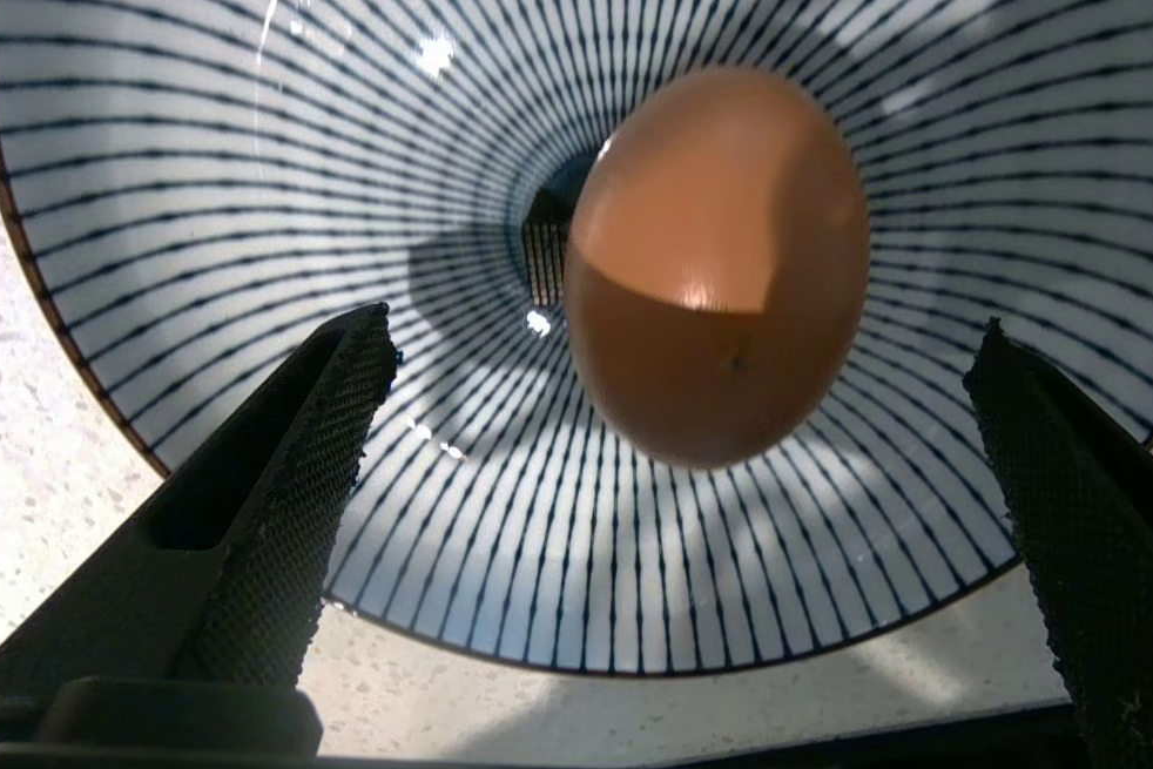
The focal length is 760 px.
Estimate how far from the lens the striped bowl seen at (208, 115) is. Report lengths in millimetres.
116
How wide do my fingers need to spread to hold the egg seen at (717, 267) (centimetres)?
3.9
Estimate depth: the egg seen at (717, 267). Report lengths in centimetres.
9.1
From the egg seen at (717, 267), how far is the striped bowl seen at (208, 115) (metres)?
0.083
